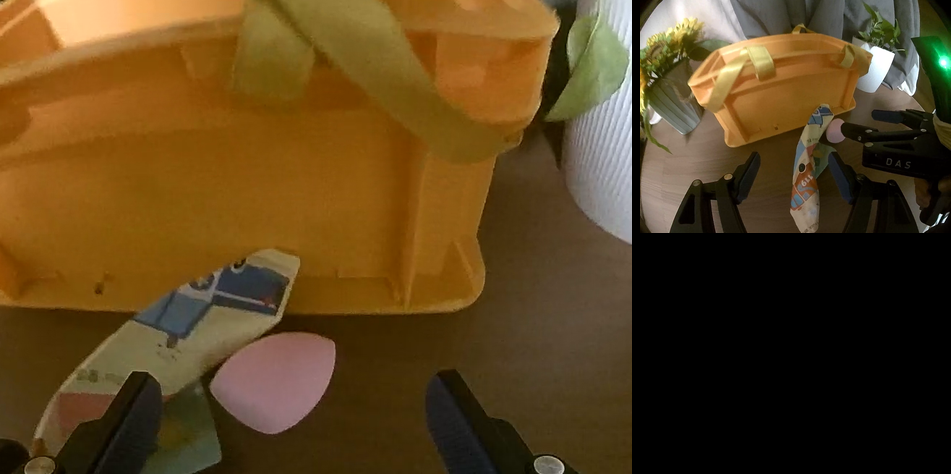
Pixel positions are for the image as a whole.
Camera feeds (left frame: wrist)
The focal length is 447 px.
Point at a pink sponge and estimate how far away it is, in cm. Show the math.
Pixel: (274, 387)
Edges: (238, 420), (314, 334)
Size in the image = √((314 − 238)² + (420 − 334)²) = 115 px
Real size ≈ 4.5 cm
Depth = focal length × real size ÷ size in the image = 447 × 4.5 ÷ 115 = 17.5 cm
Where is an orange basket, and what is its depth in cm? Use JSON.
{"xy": [199, 163], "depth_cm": 14.9}
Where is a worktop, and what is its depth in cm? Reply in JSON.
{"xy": [611, 374], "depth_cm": 16.9}
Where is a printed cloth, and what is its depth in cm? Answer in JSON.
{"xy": [171, 359], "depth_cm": 16.4}
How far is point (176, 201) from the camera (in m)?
0.167
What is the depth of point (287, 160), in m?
0.145
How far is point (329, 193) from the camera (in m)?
0.159
